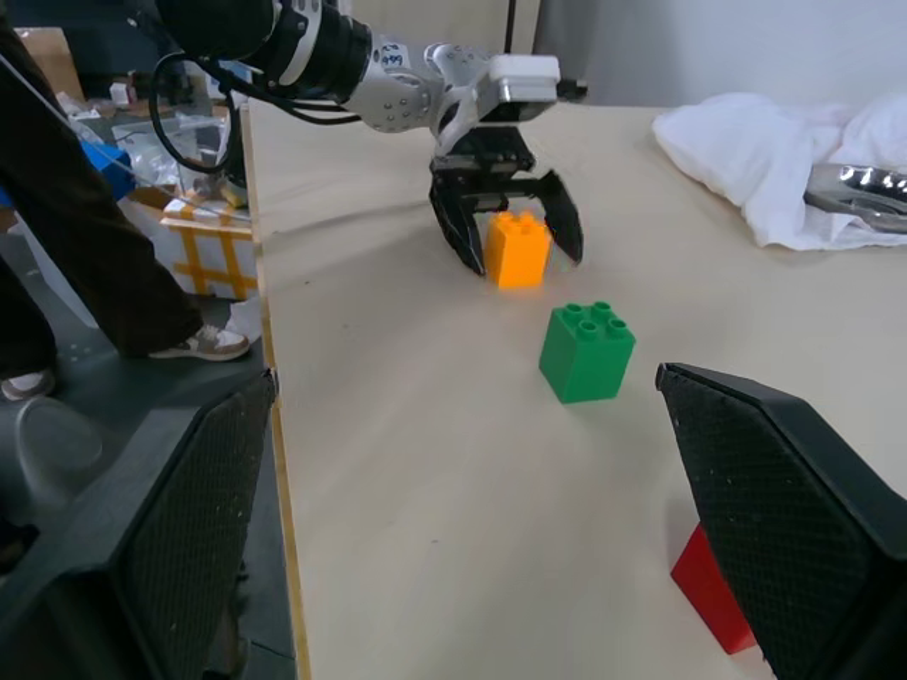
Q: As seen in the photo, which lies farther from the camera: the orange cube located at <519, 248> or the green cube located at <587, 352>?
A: the orange cube
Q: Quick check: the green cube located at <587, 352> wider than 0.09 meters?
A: no
